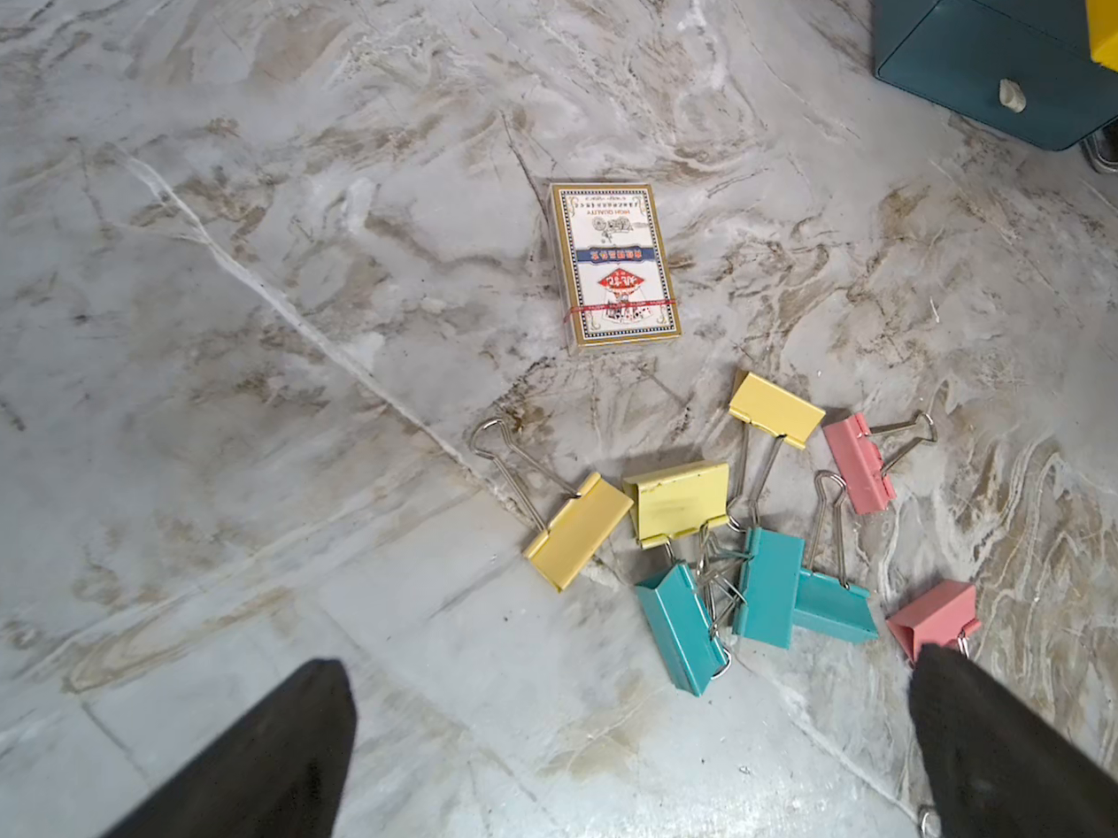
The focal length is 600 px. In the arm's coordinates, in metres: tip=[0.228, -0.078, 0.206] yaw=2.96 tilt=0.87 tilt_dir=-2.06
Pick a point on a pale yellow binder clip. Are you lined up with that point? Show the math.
Pale yellow binder clip: pixel (568, 540)
Spot straight below the gripper: (488, 617)
Error right in the image ≈ 0.033 m
Error up in the image ≈ 0.030 m
Image right, in the arm's axes = (cos(yaw), sin(yaw)) = (cos(2.96), sin(2.96)) = (-0.984, 0.181)
Image up, in the arm's axes = (-sin(yaw), cos(yaw)) = (-0.181, -0.984)
Move = error right · image right + error up · image up = 0.033 · (-0.984, 0.181) + 0.030 · (-0.181, -0.984) = (-0.038, -0.024) m
Goal = tip + move = (0.228, -0.078) + (-0.038, -0.024) = (0.190, -0.102) m
Distance to move = √((-0.038)² + (-0.024)²) = 0.045 m
Lined up (within 0.02 m)? 0.045 ≥ 0.02, so no
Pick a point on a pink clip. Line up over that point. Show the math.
Pink clip: pixel (935, 618)
Spot straight below the gripper: (488, 617)
Error right in the image ≈ 0.236 m
Error up in the image ≈ -0.005 m
Image right, in the arm's axes = (cos(yaw), sin(yaw)) = (cos(2.96), sin(2.96)) = (-0.984, 0.181)
Image up, in the arm's axes = (-sin(yaw), cos(yaw)) = (-0.181, -0.984)
Move = error right · image right + error up · image up = 0.236 · (-0.984, 0.181) + (-0.005) · (-0.181, -0.984) = (-0.231, 0.048) m
Goal = tip + move = (0.228, -0.078) + (-0.231, 0.048) = (-0.003, -0.030) m
Distance to move = √((-0.231)² + 0.048²) = 0.236 m
Lined up to begin with (within 0.02 m)? 0.236 ≥ 0.02, so no
